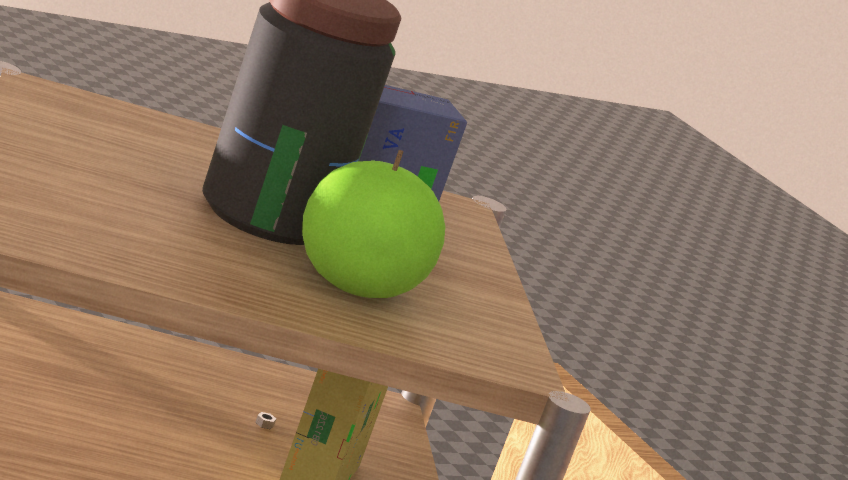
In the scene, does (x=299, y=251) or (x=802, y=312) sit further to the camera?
(x=802, y=312)

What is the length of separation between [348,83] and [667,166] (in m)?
5.71

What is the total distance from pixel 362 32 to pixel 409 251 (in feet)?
0.37

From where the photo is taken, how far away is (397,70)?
6689 mm

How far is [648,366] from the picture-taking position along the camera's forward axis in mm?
4975

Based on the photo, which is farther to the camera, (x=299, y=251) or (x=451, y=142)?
(x=451, y=142)

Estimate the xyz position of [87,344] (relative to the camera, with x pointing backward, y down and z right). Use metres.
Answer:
(-1.207, 0.060, -0.192)

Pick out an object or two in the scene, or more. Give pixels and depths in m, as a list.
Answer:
- jar (298, 109): 1.042 m

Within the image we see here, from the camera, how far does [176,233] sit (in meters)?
1.04

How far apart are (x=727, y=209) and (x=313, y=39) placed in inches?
217.27

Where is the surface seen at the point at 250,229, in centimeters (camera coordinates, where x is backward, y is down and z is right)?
(-106.7, -0.5, -8.7)

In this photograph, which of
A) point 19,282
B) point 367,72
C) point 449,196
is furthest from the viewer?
point 449,196

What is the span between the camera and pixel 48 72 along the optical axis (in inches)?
217.20

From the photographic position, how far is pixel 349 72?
1040 millimetres

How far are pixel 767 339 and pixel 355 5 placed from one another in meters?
4.51

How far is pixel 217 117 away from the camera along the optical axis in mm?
5638

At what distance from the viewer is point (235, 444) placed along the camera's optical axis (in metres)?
1.15

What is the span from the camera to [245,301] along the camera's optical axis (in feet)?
3.24
